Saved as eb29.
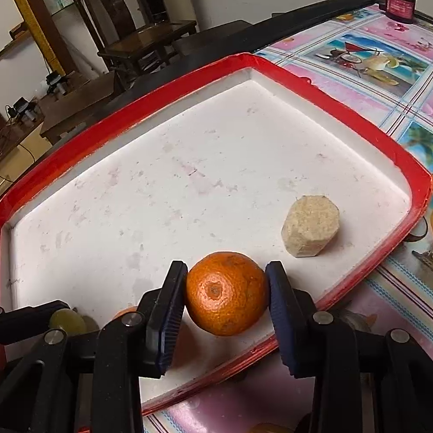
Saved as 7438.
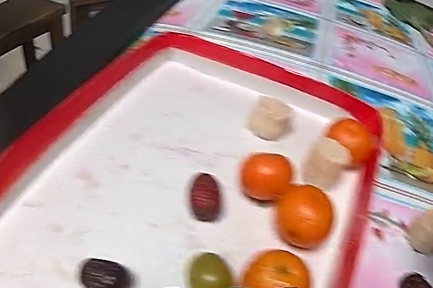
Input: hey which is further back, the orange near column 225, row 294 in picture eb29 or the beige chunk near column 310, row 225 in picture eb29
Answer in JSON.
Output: {"result": "beige chunk"}
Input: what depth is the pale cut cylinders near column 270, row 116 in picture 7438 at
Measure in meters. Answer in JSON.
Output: {"result_m": 0.271}
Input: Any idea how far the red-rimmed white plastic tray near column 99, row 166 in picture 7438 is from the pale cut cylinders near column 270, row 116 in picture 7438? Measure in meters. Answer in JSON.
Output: {"result_m": 0.124}
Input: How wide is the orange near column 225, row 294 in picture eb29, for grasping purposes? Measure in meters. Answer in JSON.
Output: {"result_m": 0.033}
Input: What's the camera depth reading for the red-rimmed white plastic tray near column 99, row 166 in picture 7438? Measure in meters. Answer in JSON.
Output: {"result_m": 0.246}
